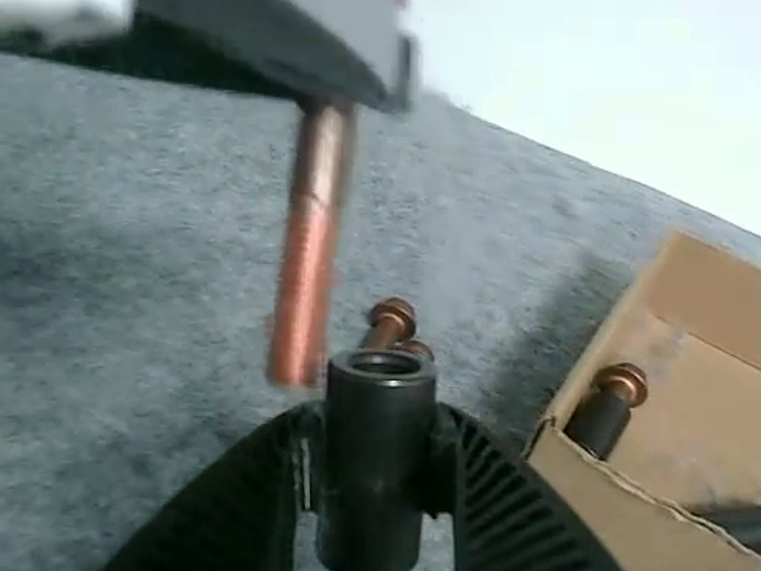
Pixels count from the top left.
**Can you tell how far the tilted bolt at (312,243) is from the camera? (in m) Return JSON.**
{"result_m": 0.109}

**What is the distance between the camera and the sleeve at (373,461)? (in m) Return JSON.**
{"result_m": 0.112}

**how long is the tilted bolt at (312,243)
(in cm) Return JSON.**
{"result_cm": 4.7}

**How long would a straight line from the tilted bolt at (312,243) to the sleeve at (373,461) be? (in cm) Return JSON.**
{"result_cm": 3.6}

